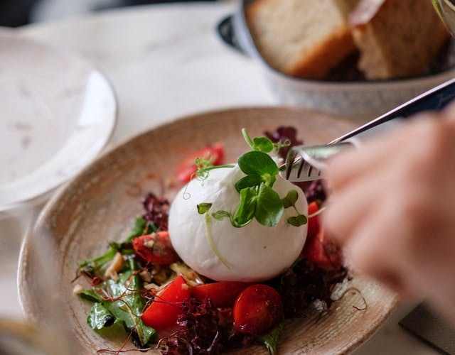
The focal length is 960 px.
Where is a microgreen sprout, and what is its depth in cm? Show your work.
Position in the image: (259, 188)
Edges: (259, 137), (259, 222)
Size in pixels = 222 − 137 = 85 px
Real size ≈ 5.0 cm
Depth = focal length × real size / size in pixels = 960 × 5.0 / 85 = 56.5 cm
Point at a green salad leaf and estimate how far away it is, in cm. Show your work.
Position in the image: (121, 306)
Edges: (105, 281), (145, 346)
Size in pixels = √((145 − 105)² + (346 − 281)²) = 76 px
Real size ≈ 4.6 cm
Depth = focal length × real size / size in pixels = 960 × 4.6 / 76 = 58.1 cm
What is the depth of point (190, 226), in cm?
57.9
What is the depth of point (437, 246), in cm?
42.2
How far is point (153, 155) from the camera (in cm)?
72.2
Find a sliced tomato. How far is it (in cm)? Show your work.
Position in the image: (220, 292)
Edges: (191, 294), (250, 284)
Size in pixels = √((250 − 191)² + (294 − 284)²) = 60 px
Real size ≈ 3.6 cm
Depth = focal length × real size / size in pixels = 960 × 3.6 / 60 = 57.6 cm
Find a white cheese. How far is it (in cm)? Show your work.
Position in the image: (229, 239)
Edges: (169, 212), (300, 250)
Size in pixels = √((300 − 169)² + (250 − 212)²) = 136 px
Real size ≈ 8.2 cm
Depth = focal length × real size / size in pixels = 960 × 8.2 / 136 = 57.9 cm
